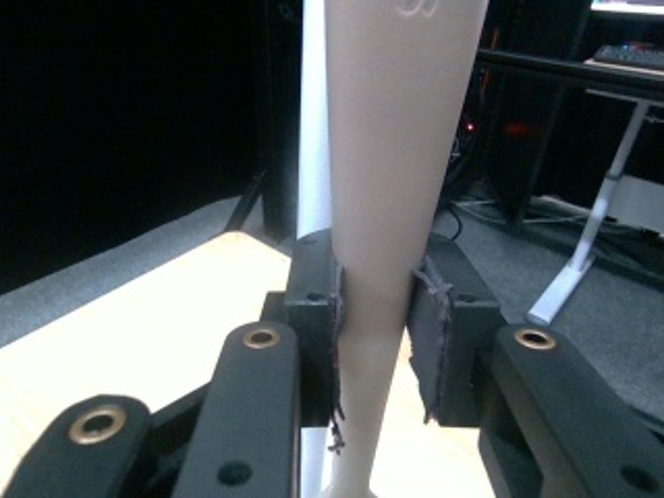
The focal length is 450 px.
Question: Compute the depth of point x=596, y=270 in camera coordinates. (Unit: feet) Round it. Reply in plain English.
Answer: It's 5 feet away.

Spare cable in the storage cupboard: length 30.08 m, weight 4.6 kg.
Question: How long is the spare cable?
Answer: 30.08 m

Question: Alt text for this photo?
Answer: A black gripper holds a smooth beige tapered object above a light wooden surface in a dim room.

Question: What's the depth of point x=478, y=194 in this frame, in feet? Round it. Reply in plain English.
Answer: It's about 6 feet away.

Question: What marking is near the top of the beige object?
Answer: Faint curved, embossed lines

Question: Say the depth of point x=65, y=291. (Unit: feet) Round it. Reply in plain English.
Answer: Looks like 5 feet.

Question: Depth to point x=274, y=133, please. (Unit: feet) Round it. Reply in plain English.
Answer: Around 5 feet.

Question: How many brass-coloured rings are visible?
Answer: Three

